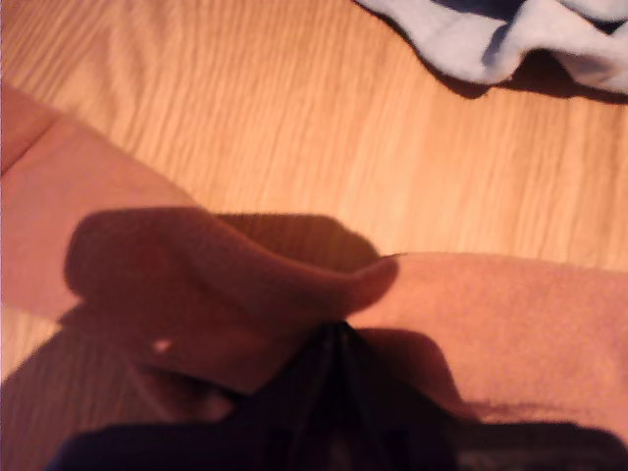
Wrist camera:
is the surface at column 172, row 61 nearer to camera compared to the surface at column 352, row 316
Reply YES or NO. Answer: NO.
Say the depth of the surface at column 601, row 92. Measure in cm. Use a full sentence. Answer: Seen from the camera, the surface at column 601, row 92 lies at a depth of 14.8 centimetres.
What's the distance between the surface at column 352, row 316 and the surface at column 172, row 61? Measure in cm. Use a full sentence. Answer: The straight-line distance between the surface at column 352, row 316 and the surface at column 172, row 61 is 11.4 centimetres.
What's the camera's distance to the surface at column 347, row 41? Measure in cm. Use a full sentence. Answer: From the viewpoint of this photo, the surface at column 347, row 41 is 16.0 centimetres away.
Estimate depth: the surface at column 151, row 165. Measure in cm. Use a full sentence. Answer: The distance from the camera to the surface at column 151, row 165 comes out to 15.4 centimetres.
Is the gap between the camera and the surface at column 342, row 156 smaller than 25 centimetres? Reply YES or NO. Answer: YES.
